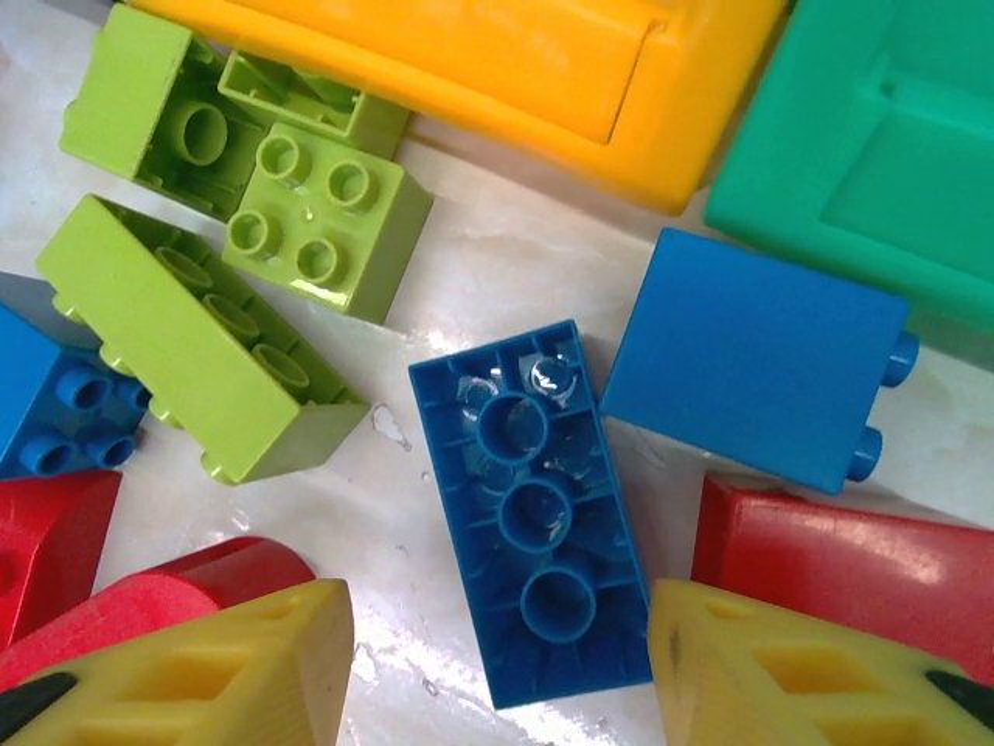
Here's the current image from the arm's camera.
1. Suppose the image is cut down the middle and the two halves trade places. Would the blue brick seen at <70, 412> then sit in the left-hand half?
no
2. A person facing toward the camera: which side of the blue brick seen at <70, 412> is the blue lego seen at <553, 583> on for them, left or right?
left
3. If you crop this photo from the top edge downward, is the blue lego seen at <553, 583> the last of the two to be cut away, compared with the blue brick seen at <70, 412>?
yes
